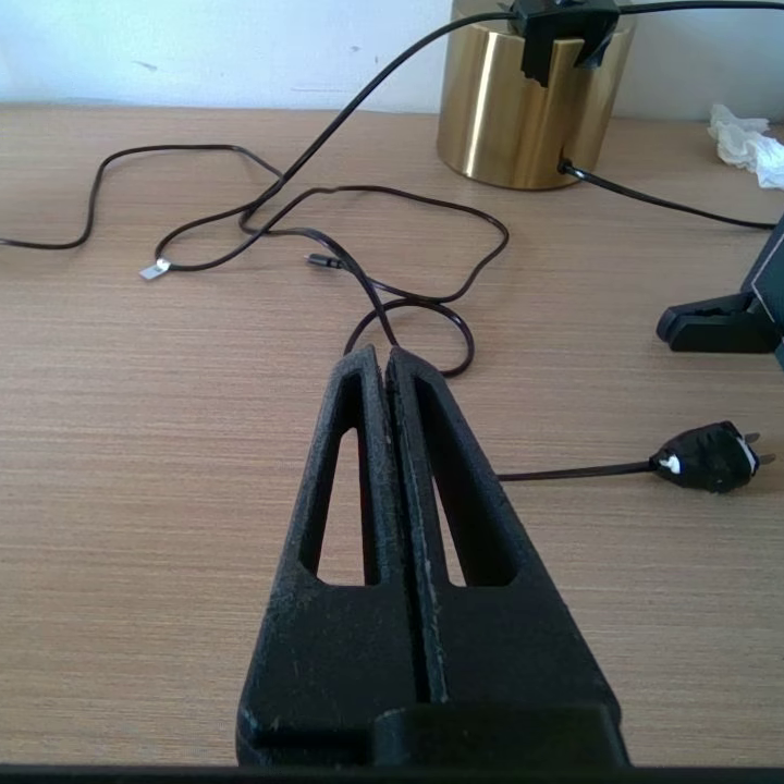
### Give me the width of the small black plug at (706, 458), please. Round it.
roughly 5 cm

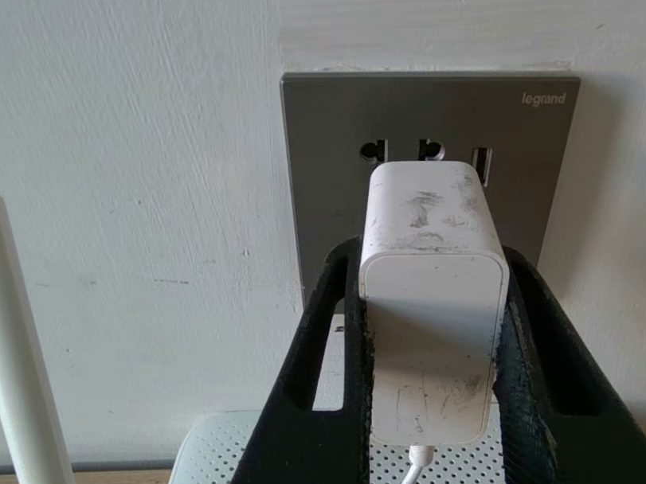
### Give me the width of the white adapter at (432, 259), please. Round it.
roughly 3 cm

